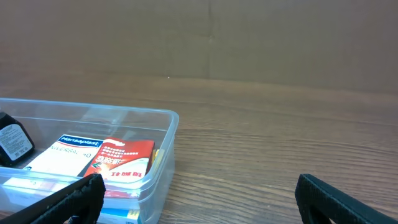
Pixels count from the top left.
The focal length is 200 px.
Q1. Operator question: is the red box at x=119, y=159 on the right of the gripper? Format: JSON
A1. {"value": false}

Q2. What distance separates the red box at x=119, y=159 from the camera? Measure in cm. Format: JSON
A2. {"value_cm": 25.4}

